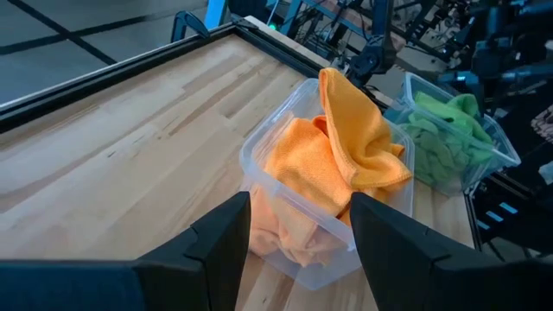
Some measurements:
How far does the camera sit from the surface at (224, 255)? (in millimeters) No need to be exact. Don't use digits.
sixty-nine millimetres
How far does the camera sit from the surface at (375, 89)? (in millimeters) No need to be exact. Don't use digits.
nine hundred four millimetres
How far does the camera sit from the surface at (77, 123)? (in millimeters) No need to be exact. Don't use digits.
three hundred ninety-three millimetres
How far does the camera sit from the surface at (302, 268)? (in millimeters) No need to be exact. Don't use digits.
three hundred forty-five millimetres
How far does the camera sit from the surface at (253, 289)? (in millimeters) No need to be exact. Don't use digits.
three hundred thirty-four millimetres
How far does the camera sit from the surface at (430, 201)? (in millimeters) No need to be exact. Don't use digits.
five hundred ninety-nine millimetres
